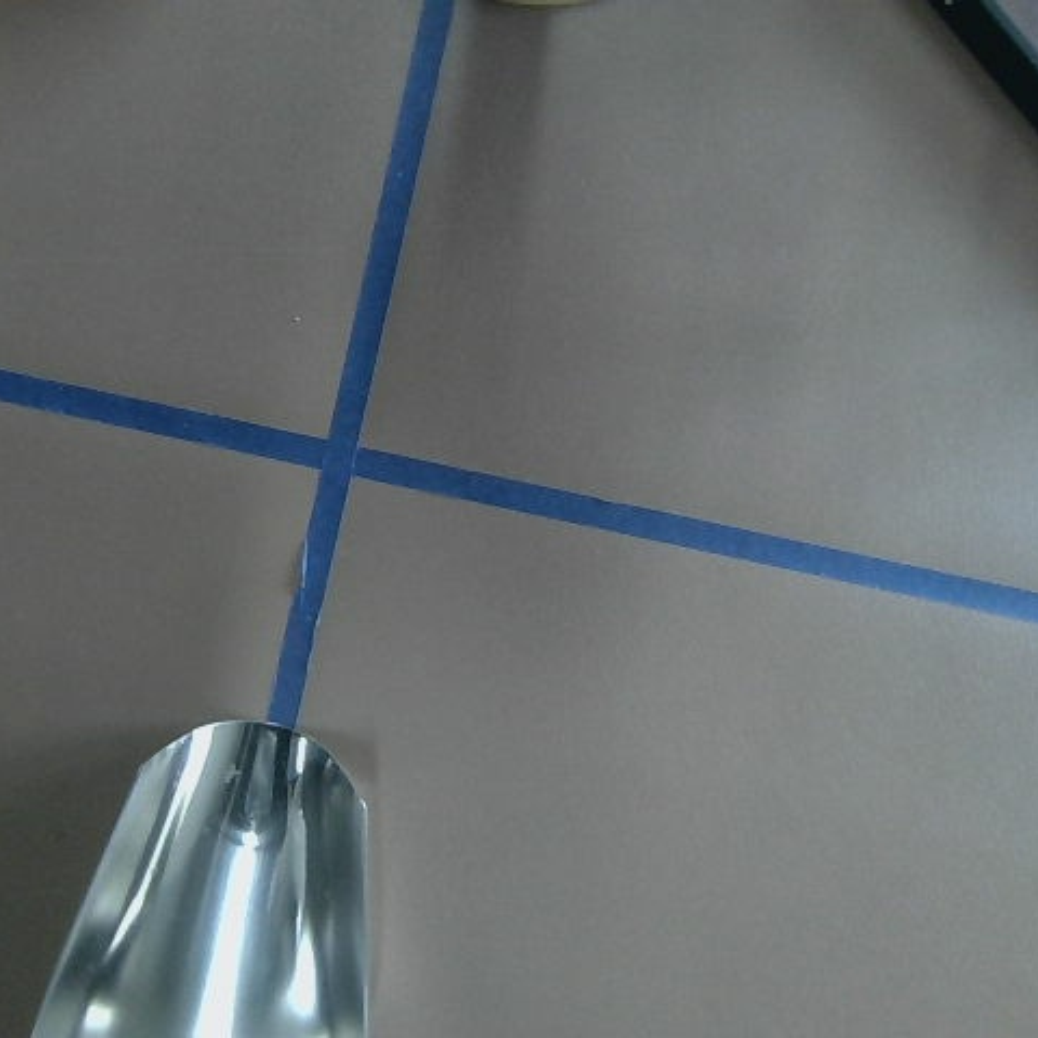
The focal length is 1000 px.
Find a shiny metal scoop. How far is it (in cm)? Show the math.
Position in the image: (221, 913)
Edge pixels: (94, 880), (364, 880)
Size in pixels = 364 - 94 = 270 px
True size ~ 8.2 cm
Depth = focal length * true size / size in pixels = 1000 * 8.2 / 270 = 30.4 cm
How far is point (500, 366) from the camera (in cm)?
33.0
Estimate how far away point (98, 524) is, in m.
0.323
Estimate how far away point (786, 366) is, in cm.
33.5
